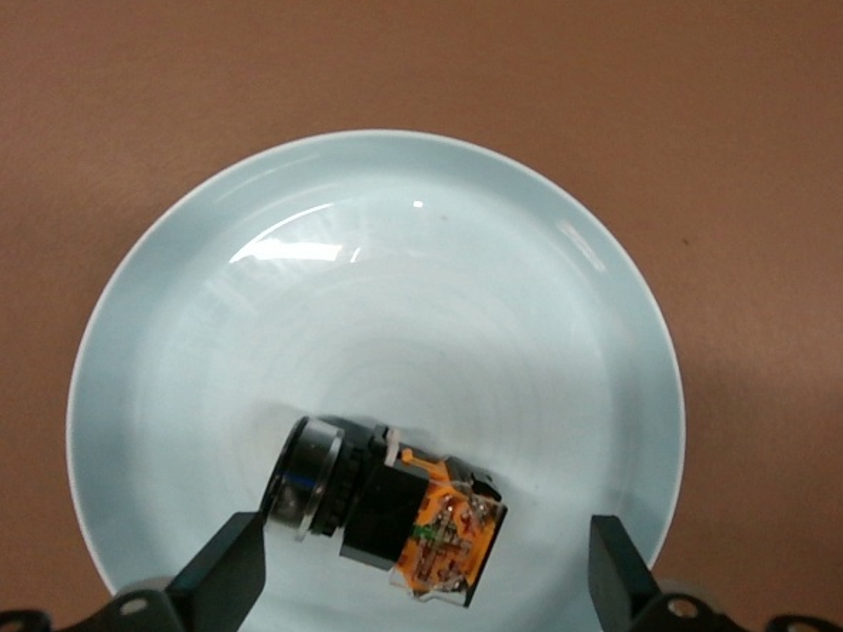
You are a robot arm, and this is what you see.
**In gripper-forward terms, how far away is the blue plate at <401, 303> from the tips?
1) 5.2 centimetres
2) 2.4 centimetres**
2)

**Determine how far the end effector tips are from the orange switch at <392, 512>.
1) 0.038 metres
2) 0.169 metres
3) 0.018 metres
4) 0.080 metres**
3)

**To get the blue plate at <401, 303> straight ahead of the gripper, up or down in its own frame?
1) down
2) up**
2)

